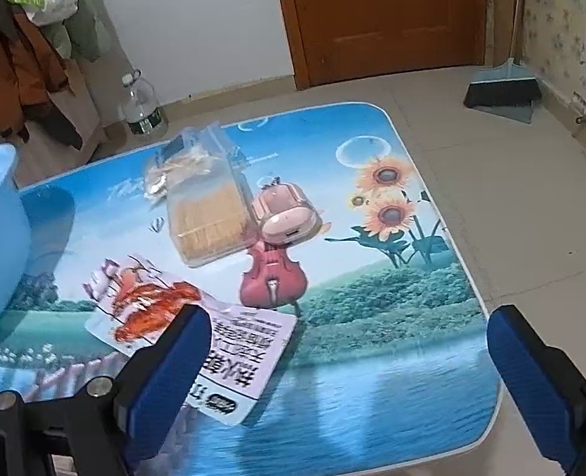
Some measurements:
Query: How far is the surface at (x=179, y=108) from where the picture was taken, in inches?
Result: ~65.6 inches.
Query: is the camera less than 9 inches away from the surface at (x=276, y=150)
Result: No.
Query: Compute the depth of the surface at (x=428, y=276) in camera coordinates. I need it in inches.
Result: ~9.0 inches.
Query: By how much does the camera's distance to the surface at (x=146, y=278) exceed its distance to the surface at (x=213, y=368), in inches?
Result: ~2.3 inches.
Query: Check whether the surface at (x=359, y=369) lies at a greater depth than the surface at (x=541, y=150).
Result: No.
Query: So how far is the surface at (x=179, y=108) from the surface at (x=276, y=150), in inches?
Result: ~58.9 inches.
